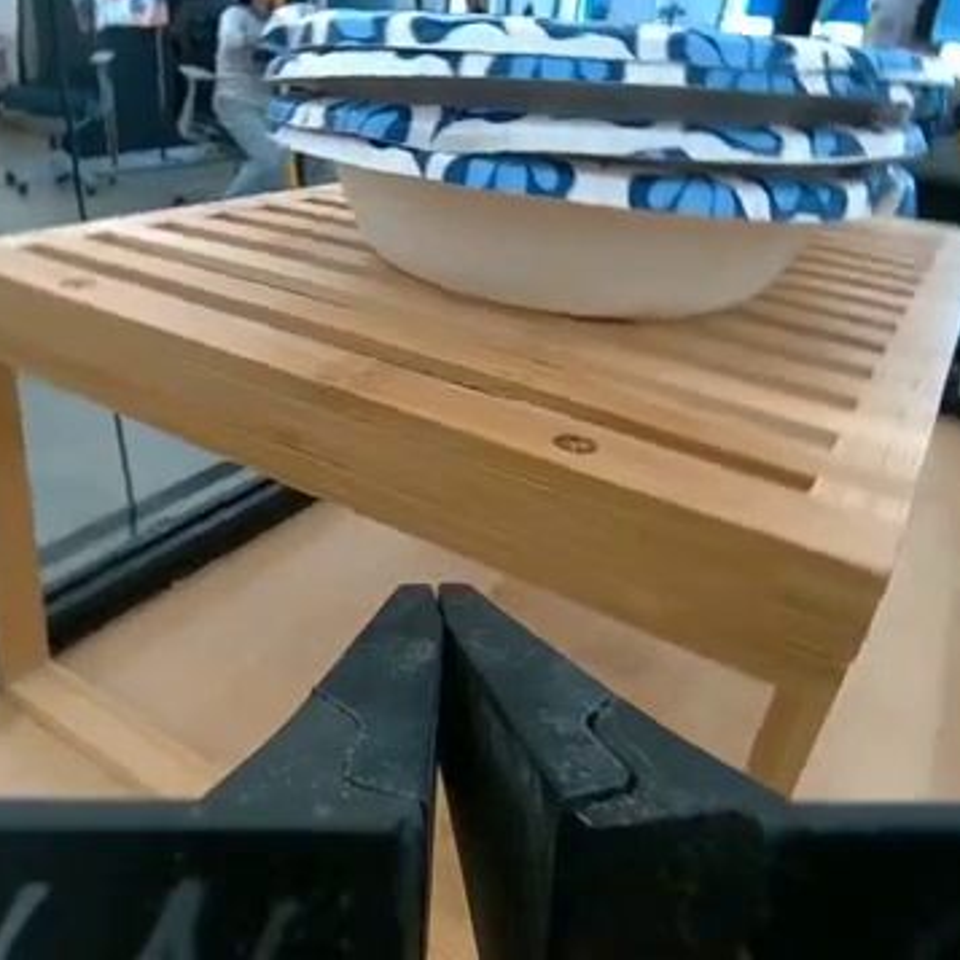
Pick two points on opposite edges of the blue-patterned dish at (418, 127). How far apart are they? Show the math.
Real size ≈ 15.7 cm
Edge pixels: (272, 121), (922, 150)
Size in the image = √((922 − 272)² + (150 − 121)²) = 651 px
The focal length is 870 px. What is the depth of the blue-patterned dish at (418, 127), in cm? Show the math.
Depth = focal length × real size ÷ size in the image = 870 × 15.7 ÷ 651 = 21.0 cm
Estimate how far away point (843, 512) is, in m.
0.15
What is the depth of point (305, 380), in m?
0.19
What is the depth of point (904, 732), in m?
0.35
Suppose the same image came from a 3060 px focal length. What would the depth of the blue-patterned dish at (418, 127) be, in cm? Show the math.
Depth = focal length × real size ÷ size in the image = 3060 × 15.7 ÷ 651 = 73.8 cm
